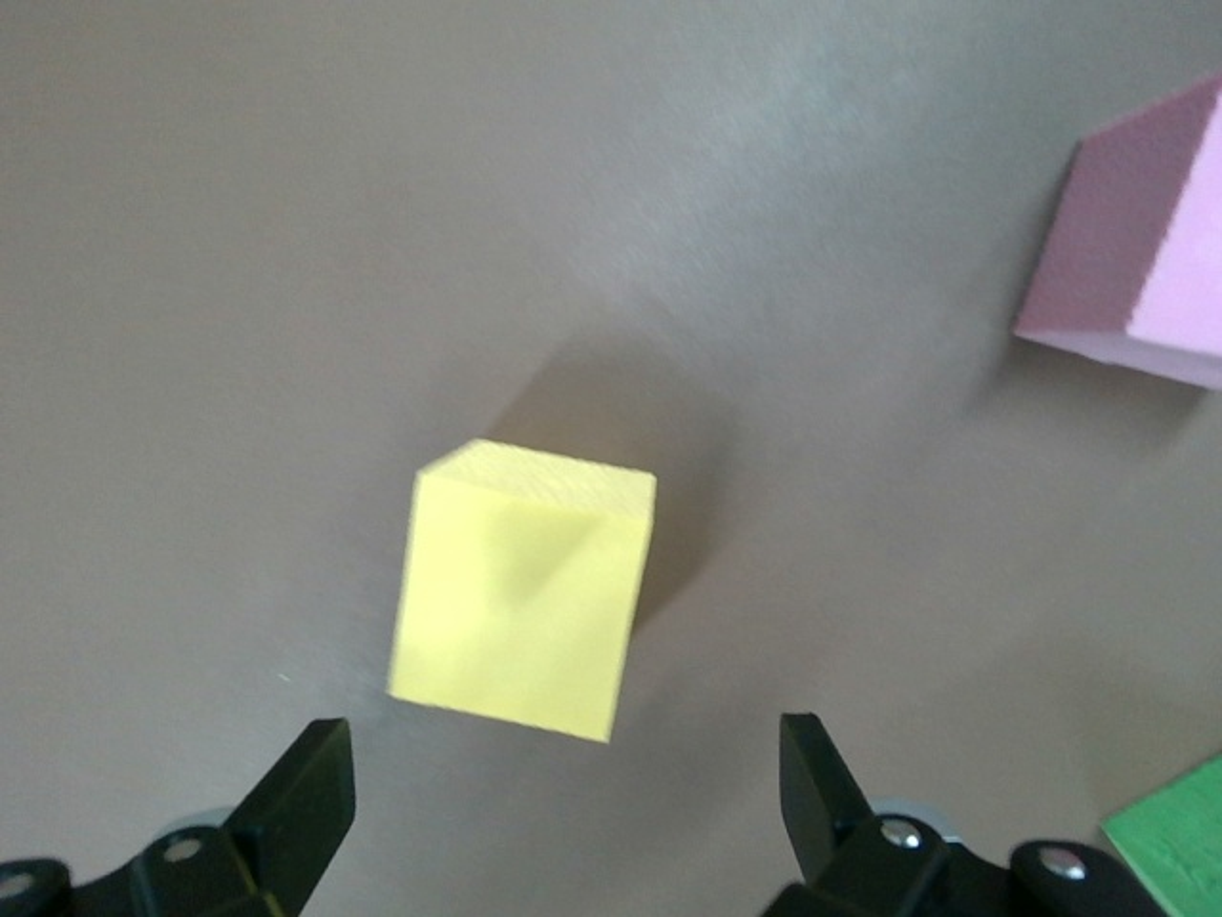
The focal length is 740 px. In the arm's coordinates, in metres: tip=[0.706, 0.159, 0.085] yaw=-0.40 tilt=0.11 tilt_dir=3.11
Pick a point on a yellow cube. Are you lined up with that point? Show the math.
Yellow cube: pixel (520, 589)
Going straight down, the gripper lands at: (585, 670)
Offset right in the picture ≈ -0.016 m
Offset up in the picture ≈ 0.023 m
Picture right, in the arm's axes = (cos(yaw), sin(yaw)) = (cos(-0.40), sin(-0.40)) = (0.921, -0.389)
Picture up, in the arm's axes = (-sin(yaw), cos(yaw)) = (0.389, 0.921)
Move = offset right × picture right + offset up × picture up = -0.016 × (0.921, -0.389) + 0.023 × (0.389, 0.921) = (-0.006, 0.027) m
Target = tip + move = (0.706, 0.159) + (-0.006, 0.027) = (0.700, 0.186) m
Distance to move = √((-0.006)² + 0.027²) = 0.028 m
Lined up (within 0.02 m)? 0.028 ≥ 0.02, so no
